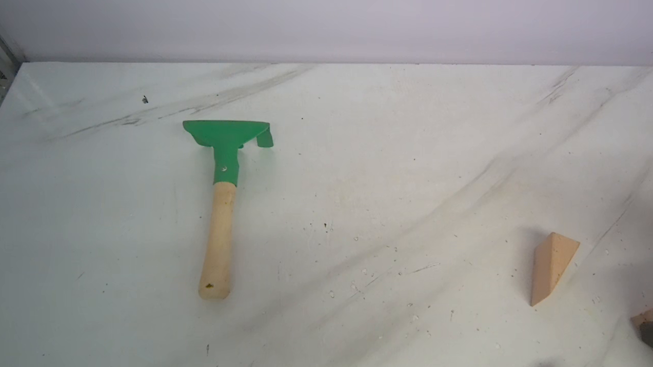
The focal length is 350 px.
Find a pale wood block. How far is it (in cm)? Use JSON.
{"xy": [555, 251], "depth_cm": 29.7}
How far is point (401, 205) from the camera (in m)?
0.34
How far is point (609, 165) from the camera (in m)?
0.41
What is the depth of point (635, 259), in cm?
34.1
